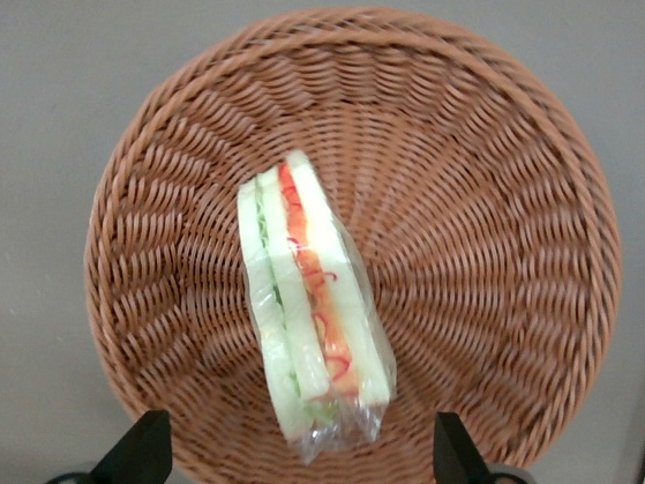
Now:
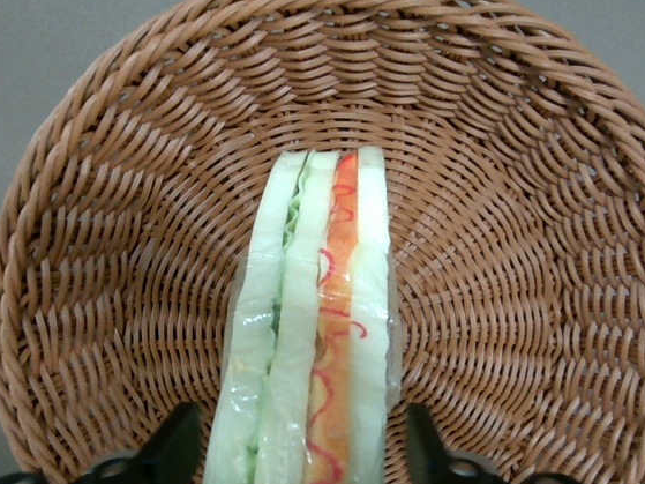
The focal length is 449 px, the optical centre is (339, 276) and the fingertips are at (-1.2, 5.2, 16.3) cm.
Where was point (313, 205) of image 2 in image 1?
[272, 211]
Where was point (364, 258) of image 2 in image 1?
[316, 230]
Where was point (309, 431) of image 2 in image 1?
[323, 350]
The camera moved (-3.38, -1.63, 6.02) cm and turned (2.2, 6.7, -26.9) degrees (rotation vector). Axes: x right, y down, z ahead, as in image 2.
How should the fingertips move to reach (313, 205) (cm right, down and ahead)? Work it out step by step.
Same point in image 1: (272, 211)
Lens distortion: small
Without the rotation = (272, 211) rotated by (-2.2, -6.7, 26.9) degrees = (253, 191)
Shift in x = 253 - 313 = -60 px
Pixels from centre = 253 - 339 = -86 px
Depth = (focal length * move right - pixels from centre * move ahead) / shift = (449 * (-3.38) - (-86) * 6.02) / (-60) = (-1517.62 - (-517.72)) / (-60) = -999.9 / (-60) = 16.7 cm
Right of the camera = (x - centre x) * depth / focal length = (313 - 339) * 16.7 / 449 = -1.0 cm
Down from the camera = (y - centre y) * depth / focal length = (205 - 276) * 16.7 / 449 = -2.6 cm
From the fingertips = (right, down, depth) - fingertips = (-1.0, -2.6, 16.7) - (-1.2, 5.2, 16.3) = (0.2, -7.8, 0.4) cm
Between the fingers? no
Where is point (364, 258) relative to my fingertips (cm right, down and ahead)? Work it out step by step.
Same point in image 1: (316, 230)
Lens distortion: small
Without the rotation = (316, 230) rotated by (-2.2, -6.7, 26.9) degrees = (285, 229)
Shift in x = 285 - 364 = -79 px
Pixels from centre = 285 - 339 = -54 px
Depth = (focal length * move right - pixels from centre * move ahead) / shift = (449 * (-3.38) - (-54) * 6.02) / (-79) = (-1517.62 - (-325.08)) / (-79) = -1192.54 / (-79) = 15.1 cm
Right of the camera = (x - centre x) * depth / focal length = (364 - 339) * 15.1 / 449 = 0.8 cm
Down from the camera = (y - centre y) * depth / focal length = (258 - 276) * 15.1 / 449 = -0.6 cm
From the fingertips = (right, down, depth) - fingertips = (0.8, -0.6, 15.1) - (-1.2, 5.2, 16.3) = (2.0, -5.8, -1.2) cm
Between the fingers? no
